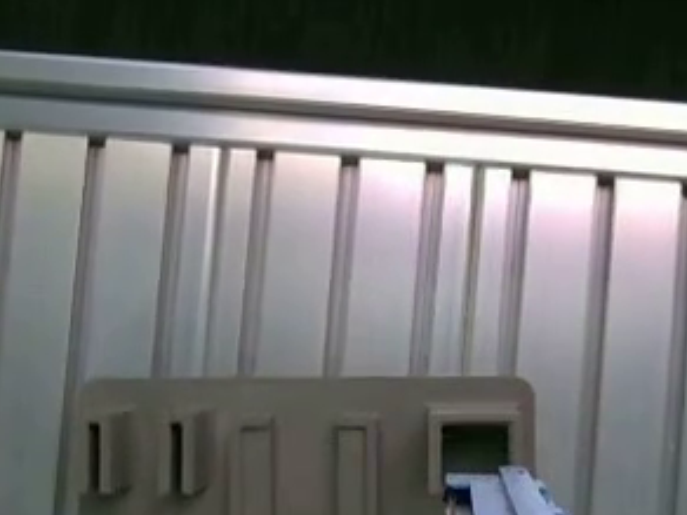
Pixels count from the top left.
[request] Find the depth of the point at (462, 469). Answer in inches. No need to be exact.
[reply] Its depth is about 16 inches.
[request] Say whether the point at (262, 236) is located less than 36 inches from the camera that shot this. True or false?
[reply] True
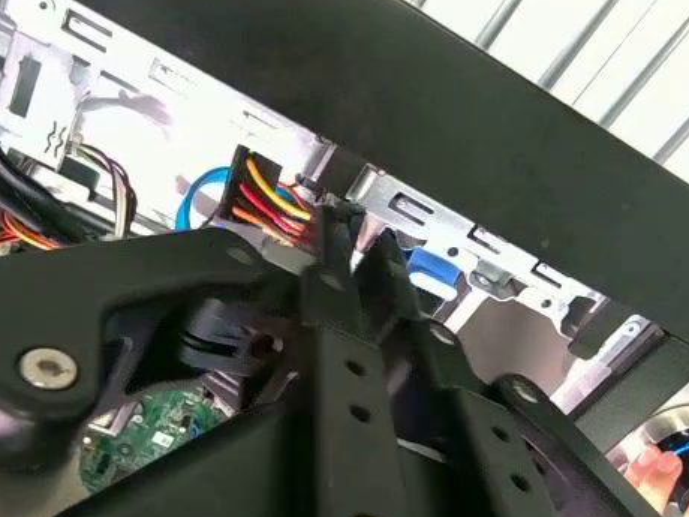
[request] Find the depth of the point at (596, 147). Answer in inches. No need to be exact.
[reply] Its depth is about 6 inches.
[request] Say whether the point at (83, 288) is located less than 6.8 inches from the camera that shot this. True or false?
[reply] True
